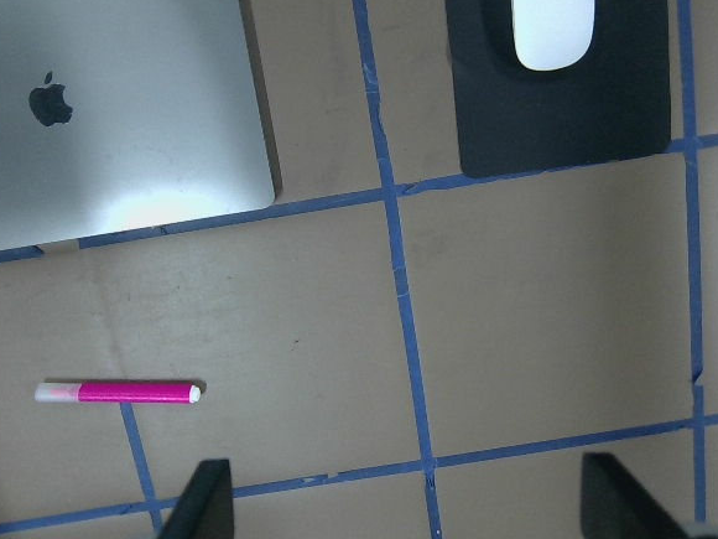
Question: Say the depth of the mouse at pixel [552, 20]. Give it in centimeters.
Answer: 40.5 cm

Question: The point at [648, 477]: more than 30 cm from the lens or not?
Answer: yes

Question: Measure the straight-line distance from the point at [648, 477] to the point at [577, 512]. Give it in centimeters.
Answer: 6.9 cm

Question: Tell me the distance between the camera and the point at [577, 512]. Give it in centimeters.
Answer: 51.9 cm

Question: Find the real distance, not the image one, between the point at [605, 346] and the mouse at pixel [552, 20]. Give it in centimeters.
Answer: 26.3 cm

